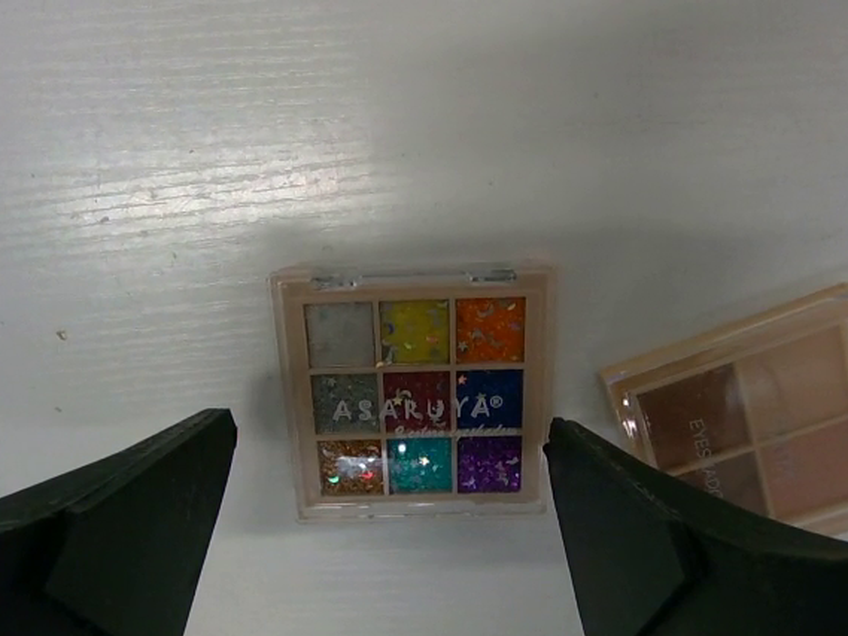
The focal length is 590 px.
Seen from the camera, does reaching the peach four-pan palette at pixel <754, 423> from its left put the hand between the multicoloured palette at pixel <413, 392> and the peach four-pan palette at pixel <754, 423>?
yes

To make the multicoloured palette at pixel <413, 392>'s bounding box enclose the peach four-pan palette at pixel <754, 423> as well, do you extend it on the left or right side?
right

